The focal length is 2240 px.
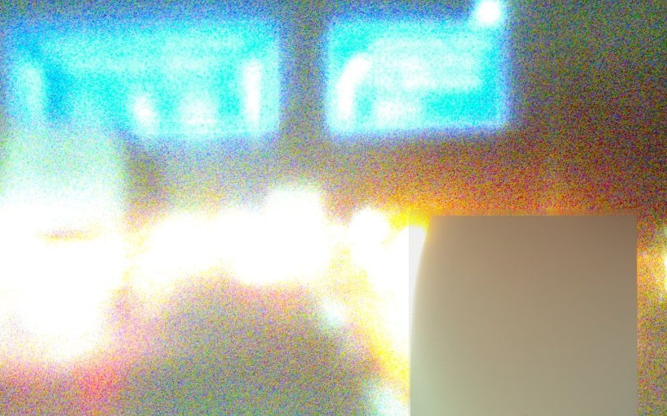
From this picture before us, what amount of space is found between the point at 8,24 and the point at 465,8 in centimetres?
1572

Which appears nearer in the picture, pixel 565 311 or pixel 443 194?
pixel 565 311

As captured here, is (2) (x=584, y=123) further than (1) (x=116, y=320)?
Yes

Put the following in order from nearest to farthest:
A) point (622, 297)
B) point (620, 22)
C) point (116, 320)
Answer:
point (622, 297)
point (116, 320)
point (620, 22)

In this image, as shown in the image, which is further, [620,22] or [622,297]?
[620,22]

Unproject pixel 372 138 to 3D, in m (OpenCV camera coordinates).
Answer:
(1.35, -2.38, 77.46)

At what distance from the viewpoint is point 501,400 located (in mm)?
77434

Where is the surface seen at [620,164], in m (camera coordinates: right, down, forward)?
(9.92, -1.47, 77.33)

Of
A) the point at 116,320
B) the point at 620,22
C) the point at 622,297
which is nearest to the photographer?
the point at 622,297

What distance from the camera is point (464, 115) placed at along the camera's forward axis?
77.5 meters

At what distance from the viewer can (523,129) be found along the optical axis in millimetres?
77507

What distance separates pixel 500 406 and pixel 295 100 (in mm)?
12669

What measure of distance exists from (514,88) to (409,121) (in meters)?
3.82

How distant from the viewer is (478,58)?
77.5 metres

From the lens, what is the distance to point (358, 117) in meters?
77.4

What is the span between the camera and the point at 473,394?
254 ft

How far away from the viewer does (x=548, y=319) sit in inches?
1203

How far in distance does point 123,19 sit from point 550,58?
1478 centimetres

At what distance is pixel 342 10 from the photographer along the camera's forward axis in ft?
254

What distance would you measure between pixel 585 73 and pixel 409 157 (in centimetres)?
673

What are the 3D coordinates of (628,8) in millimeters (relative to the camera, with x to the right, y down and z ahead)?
(10114, -6785, 77037)

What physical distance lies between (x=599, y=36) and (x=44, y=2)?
1912cm

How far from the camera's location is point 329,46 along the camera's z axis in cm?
7745
